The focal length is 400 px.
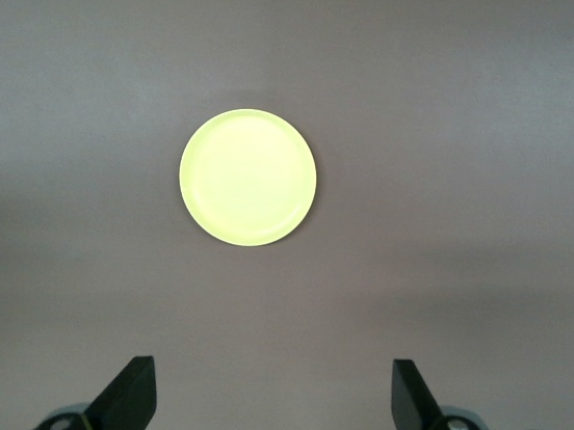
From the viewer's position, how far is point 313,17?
20.94 inches

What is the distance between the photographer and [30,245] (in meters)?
0.594

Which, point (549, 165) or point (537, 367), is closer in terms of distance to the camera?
point (549, 165)

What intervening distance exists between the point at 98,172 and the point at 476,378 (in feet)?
2.079

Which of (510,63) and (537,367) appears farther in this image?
(537,367)

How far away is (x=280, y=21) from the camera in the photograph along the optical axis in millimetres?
535

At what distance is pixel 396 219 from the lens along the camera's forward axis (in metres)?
0.565

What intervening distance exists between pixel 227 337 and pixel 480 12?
1.881ft

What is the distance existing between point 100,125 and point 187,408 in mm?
440

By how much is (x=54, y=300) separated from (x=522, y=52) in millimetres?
750

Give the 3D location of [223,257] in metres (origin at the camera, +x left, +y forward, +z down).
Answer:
(0.092, 0.585, 0.061)

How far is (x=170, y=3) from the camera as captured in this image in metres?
0.538

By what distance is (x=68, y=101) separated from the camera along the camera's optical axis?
56.2 cm

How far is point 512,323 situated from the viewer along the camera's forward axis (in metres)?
0.578

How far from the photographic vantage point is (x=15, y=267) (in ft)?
1.970

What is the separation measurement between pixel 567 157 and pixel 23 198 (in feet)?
2.524

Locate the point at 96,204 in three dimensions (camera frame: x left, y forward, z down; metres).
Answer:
(0.270, 0.582, -0.015)

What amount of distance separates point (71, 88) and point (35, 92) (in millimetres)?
49

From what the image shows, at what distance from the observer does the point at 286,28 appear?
53.6 cm

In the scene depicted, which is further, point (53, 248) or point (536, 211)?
point (53, 248)

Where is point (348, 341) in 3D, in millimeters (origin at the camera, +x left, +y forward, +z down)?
(-93, 594, 189)
